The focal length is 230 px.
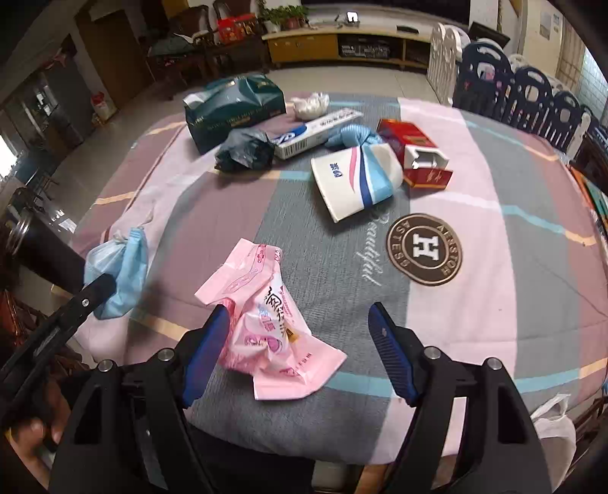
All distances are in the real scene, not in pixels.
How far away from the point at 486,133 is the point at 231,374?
517 millimetres

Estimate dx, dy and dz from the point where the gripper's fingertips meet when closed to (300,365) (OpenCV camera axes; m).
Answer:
(-0.002, 0.047, 0.021)

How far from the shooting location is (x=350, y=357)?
168mm

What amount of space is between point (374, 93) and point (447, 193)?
1519 millimetres

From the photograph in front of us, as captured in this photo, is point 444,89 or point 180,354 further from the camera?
point 444,89

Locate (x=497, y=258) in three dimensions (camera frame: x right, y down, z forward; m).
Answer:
(0.209, 0.012, 0.184)

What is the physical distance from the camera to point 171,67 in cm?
163.1

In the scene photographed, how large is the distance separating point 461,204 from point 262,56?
227.4cm

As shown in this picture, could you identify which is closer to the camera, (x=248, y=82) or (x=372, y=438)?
(x=372, y=438)

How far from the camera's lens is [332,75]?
1549 millimetres

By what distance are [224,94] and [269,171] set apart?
0.160 m

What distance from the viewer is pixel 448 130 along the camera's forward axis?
29.5 centimetres

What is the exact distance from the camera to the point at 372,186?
209 mm

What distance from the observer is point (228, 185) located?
284mm

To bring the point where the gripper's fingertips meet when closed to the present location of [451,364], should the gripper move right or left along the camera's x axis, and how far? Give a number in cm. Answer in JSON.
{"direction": "right", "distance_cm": 5.3}

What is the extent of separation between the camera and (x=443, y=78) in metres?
1.042

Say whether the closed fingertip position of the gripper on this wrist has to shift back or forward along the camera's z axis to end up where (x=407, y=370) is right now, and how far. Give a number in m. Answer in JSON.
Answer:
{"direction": "back", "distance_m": 0.061}

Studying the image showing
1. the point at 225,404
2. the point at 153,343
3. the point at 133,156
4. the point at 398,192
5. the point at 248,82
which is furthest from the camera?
the point at 133,156

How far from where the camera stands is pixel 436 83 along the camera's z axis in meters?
1.222

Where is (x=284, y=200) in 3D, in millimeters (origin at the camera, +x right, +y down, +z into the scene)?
(-19, -52, 257)

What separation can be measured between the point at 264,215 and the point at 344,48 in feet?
6.986

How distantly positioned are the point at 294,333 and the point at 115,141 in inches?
117.04

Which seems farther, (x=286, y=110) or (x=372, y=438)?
(x=286, y=110)

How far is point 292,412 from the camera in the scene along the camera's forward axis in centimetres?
15.0

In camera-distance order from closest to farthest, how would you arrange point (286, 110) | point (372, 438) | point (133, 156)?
1. point (372, 438)
2. point (286, 110)
3. point (133, 156)

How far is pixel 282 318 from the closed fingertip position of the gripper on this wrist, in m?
0.021

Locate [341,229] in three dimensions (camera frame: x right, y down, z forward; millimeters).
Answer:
(40, -17, 228)
